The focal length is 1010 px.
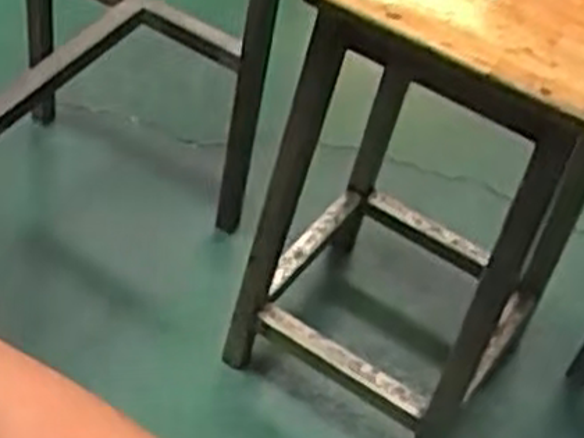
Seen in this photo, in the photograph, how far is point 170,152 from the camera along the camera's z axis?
176.2cm

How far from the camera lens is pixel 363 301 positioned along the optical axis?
1.583 metres

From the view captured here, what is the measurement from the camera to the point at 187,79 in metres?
1.641

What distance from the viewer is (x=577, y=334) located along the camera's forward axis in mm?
1608

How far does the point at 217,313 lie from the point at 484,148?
2.091 feet

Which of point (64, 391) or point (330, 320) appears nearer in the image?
point (64, 391)

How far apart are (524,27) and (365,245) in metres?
0.703

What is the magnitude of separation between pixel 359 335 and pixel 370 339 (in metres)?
0.019

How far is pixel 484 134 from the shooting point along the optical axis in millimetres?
1853

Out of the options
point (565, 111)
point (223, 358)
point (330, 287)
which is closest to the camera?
point (565, 111)

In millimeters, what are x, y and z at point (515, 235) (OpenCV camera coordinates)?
(230, 17, 1074)

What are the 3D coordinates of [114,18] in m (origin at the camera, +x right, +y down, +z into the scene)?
(-0.252, -0.284, 1.407)

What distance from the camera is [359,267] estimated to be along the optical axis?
1695 millimetres

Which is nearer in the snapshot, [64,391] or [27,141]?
[64,391]

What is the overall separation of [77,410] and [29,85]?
96.5 cm

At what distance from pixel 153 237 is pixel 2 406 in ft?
4.302

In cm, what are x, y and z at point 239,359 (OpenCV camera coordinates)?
(-7.6, 20.0, 143.5)

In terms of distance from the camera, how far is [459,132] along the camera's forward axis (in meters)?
1.846

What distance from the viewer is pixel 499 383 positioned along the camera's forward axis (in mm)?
1593

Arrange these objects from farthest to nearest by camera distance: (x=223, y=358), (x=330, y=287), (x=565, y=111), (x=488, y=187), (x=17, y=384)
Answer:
(x=488, y=187), (x=330, y=287), (x=223, y=358), (x=565, y=111), (x=17, y=384)

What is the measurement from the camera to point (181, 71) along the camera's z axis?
1627 millimetres

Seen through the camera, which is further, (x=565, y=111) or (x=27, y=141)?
(x=27, y=141)

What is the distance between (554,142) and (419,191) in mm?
915
